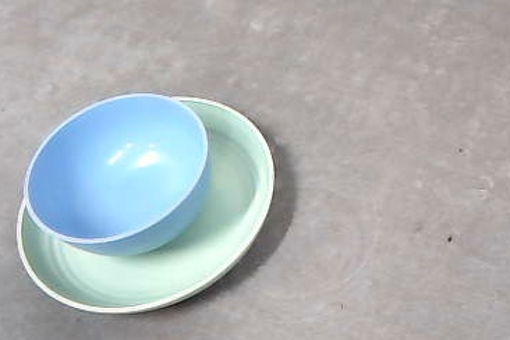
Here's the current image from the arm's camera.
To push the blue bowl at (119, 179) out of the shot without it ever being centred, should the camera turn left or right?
right
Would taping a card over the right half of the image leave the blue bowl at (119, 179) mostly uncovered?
yes
